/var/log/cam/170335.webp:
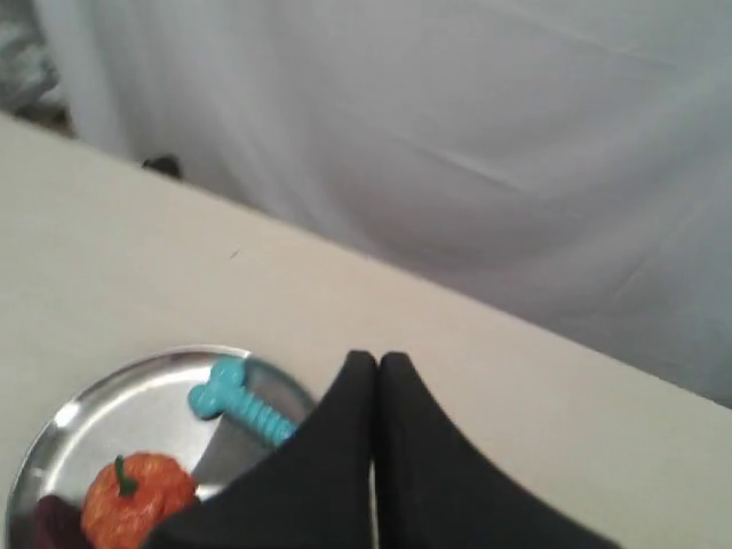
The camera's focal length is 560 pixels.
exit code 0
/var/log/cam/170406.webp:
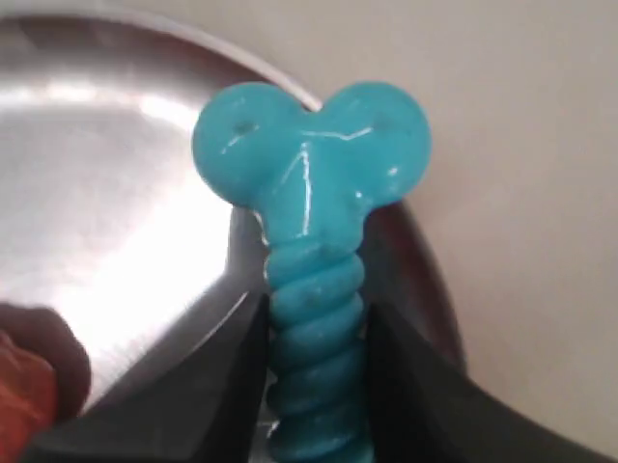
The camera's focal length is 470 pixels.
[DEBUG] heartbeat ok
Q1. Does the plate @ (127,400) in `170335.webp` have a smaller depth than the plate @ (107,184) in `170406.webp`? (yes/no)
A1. no

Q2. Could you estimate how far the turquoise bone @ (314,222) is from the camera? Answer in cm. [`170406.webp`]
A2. 10.4 centimetres

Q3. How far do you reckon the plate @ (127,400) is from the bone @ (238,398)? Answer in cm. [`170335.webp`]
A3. 10.4 centimetres

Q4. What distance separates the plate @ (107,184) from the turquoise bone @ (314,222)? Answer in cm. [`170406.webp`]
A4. 9.1 centimetres

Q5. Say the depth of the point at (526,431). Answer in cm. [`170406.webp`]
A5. 6.5 centimetres

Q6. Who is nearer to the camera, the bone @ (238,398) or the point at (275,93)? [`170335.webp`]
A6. the bone @ (238,398)

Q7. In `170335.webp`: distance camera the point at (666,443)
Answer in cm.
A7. 55.7 centimetres

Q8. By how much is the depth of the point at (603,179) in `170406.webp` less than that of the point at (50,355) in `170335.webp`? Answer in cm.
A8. 36.0 centimetres

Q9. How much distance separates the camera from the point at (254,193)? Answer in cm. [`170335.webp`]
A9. 125.0 centimetres

